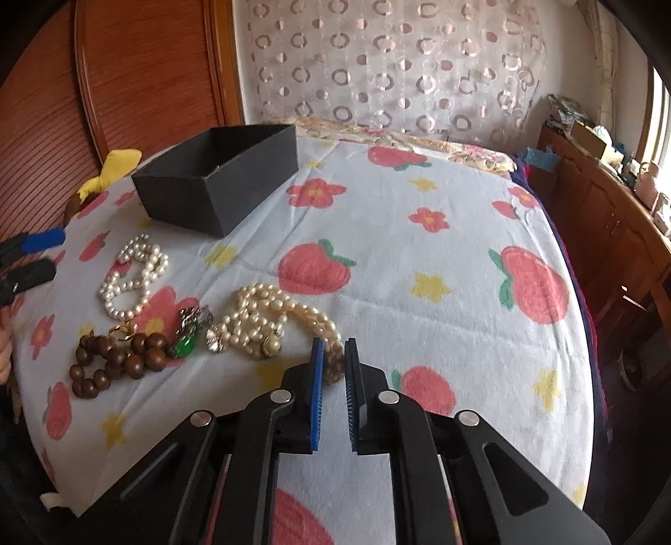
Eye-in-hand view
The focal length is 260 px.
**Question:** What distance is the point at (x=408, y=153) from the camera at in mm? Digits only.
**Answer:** 305

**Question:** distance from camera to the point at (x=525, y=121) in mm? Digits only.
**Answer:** 1234

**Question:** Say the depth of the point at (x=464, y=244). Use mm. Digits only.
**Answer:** 186

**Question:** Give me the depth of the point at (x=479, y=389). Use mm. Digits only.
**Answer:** 113

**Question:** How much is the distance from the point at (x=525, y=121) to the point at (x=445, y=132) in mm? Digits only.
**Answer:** 681

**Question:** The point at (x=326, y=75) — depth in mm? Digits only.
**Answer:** 1513

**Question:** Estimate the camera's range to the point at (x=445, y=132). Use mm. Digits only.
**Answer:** 1611

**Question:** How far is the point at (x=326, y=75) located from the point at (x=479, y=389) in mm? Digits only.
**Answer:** 2171

